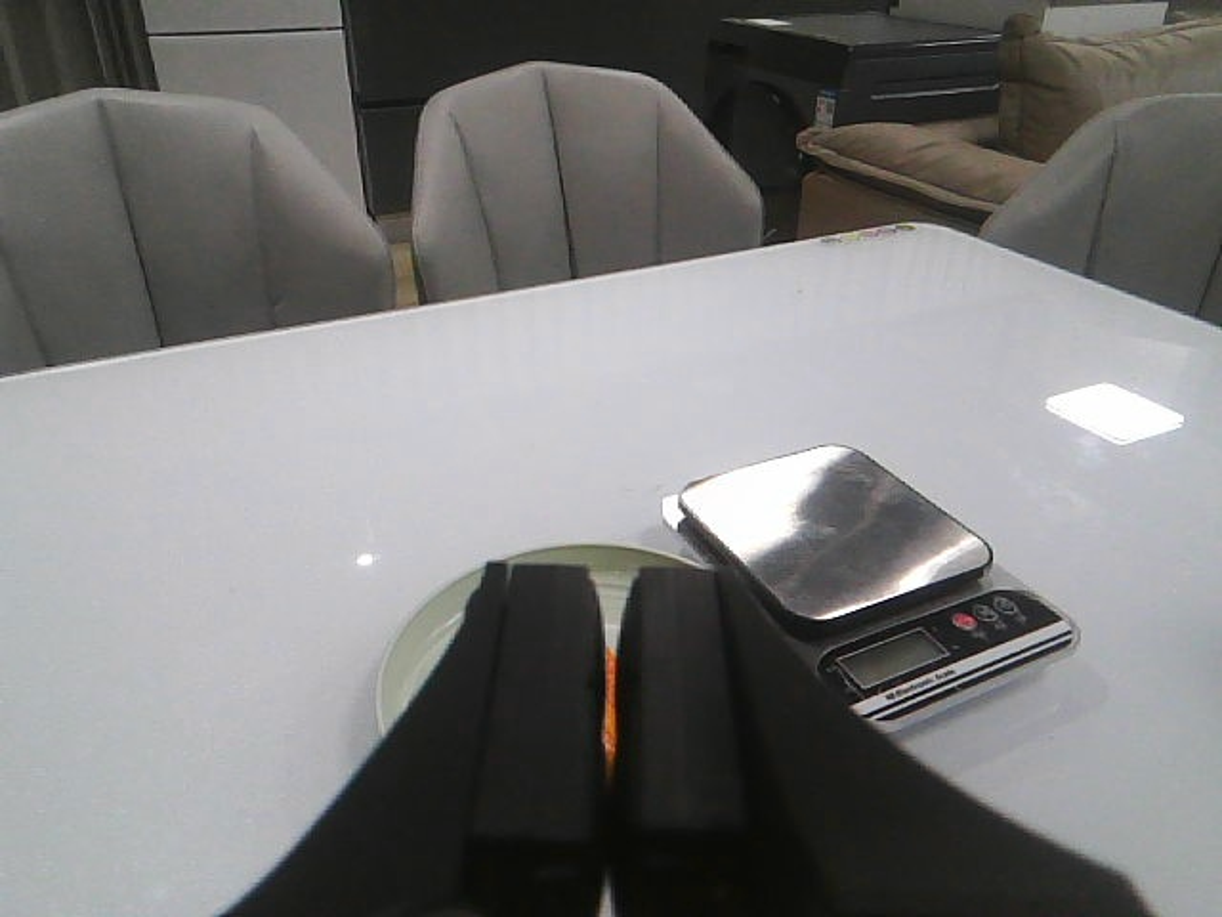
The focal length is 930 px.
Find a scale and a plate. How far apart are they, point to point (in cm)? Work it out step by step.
Scale: pixel (884, 591), depth ~ 48.7 cm
Plate: pixel (430, 629), depth ~ 48.7 cm
Gap across the image ~ 23.7 cm
Depth gap = 48.7 - 48.7 = 0.0 cm
Total distance = sqrt(gap across the image**2 + depth gap**2) = sqrt(23.7**2 + 0.0**2) = 23.7 cm
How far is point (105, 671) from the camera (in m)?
0.49
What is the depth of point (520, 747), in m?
0.08
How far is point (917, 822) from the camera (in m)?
0.07
